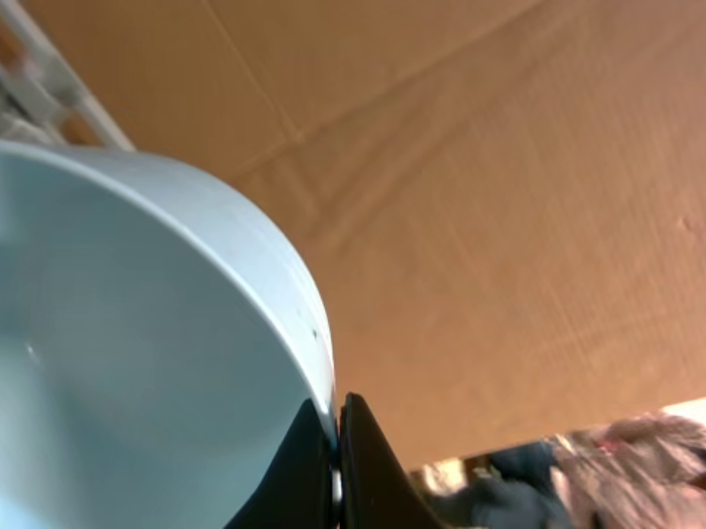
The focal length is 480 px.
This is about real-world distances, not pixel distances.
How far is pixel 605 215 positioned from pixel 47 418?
0.389m

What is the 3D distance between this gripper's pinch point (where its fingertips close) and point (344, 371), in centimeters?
42.4

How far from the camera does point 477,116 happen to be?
35.7cm

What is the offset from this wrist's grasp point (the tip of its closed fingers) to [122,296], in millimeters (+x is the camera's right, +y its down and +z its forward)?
(-62, -25, 42)

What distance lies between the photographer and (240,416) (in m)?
0.144

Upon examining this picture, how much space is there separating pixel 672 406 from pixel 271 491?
54.0 cm

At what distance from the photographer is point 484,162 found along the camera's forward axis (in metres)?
0.375

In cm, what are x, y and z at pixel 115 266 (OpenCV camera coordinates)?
(-6.8, 0.1, 13.1)

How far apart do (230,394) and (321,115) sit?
10.87 inches

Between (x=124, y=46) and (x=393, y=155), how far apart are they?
0.747 feet

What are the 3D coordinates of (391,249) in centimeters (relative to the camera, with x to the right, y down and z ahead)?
(3.4, -1.4, 42.7)

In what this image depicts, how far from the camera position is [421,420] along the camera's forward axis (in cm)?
53.8

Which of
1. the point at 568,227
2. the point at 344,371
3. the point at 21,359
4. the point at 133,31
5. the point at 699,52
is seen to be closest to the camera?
the point at 21,359

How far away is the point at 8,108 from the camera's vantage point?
0.941ft

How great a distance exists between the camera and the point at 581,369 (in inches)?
18.46

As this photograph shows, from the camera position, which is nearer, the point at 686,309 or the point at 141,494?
the point at 141,494

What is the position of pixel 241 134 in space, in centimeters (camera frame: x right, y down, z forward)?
(-9.2, -10.7, 38.8)

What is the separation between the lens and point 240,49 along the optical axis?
352mm

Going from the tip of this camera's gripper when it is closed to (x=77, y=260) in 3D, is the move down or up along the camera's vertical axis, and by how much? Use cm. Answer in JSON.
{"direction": "up", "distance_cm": 3.5}

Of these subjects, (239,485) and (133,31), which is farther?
(133,31)

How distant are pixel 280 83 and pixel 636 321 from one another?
1.195ft

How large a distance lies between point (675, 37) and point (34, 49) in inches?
15.94

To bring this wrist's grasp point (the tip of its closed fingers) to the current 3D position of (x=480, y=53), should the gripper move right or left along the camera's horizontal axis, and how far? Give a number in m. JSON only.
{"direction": "right", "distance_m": 0.094}

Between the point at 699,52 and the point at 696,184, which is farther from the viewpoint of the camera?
the point at 696,184

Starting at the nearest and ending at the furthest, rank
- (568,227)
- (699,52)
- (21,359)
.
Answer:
(21,359)
(699,52)
(568,227)

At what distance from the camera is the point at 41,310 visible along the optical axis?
0.450 ft

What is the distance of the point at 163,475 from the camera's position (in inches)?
5.63
